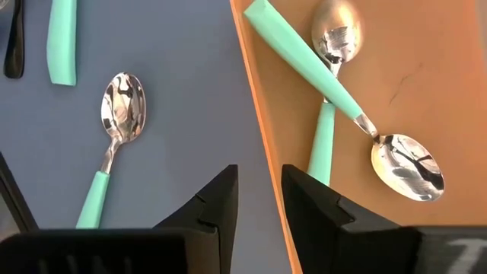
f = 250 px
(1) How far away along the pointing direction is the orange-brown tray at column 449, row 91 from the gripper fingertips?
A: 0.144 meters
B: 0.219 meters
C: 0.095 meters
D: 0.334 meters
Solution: C
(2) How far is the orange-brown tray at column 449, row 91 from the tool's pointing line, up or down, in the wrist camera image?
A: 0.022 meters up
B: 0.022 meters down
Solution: A
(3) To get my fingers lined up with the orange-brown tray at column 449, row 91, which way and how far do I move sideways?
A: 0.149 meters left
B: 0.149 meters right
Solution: B
